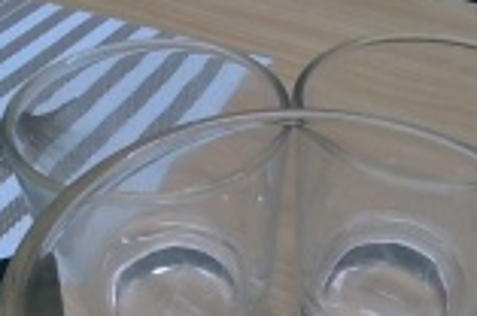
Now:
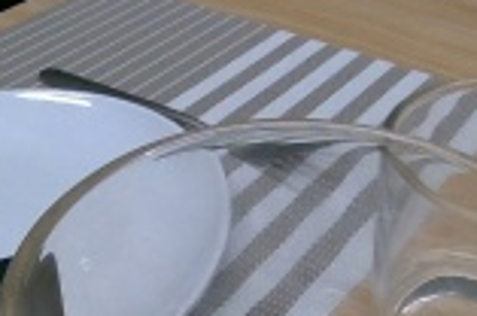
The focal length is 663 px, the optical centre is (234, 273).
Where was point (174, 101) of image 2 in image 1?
out of view
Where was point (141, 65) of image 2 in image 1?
out of view
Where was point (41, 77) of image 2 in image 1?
out of view
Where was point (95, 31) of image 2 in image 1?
out of view
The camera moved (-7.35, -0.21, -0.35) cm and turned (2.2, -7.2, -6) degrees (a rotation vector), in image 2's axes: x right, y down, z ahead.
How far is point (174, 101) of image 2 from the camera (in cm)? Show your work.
In image 1: out of view, so can't triangulate
Estimated depth: about 35.7 cm
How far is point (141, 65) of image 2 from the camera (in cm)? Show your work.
In image 1: out of view, so can't triangulate
Estimated depth: about 38.7 cm
